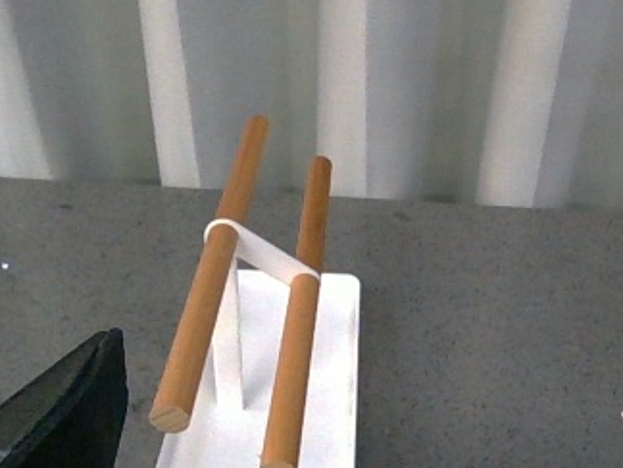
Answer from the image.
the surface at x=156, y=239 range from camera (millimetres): 623
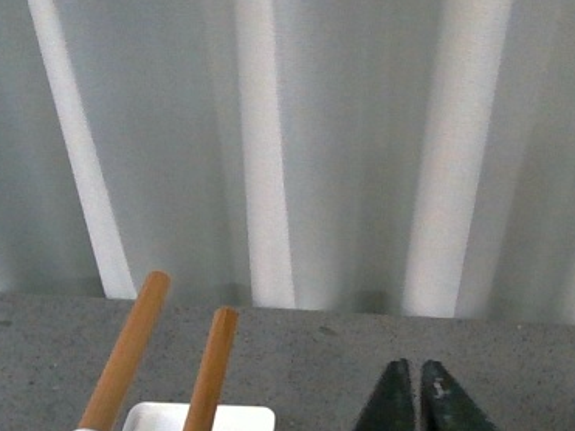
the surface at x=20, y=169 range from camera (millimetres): 574
